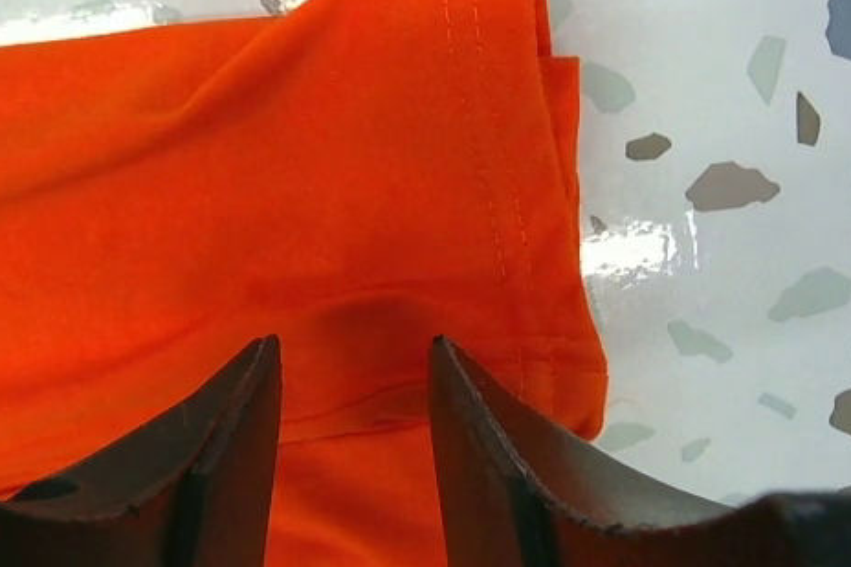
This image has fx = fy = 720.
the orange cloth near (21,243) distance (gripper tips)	3.6 in.
